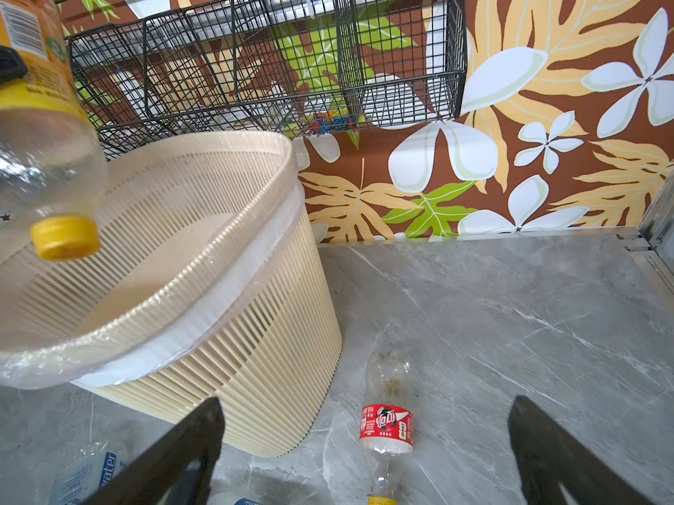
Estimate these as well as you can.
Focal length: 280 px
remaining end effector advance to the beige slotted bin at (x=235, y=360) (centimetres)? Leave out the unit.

10

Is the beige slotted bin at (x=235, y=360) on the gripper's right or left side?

left

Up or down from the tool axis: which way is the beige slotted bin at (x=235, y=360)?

down

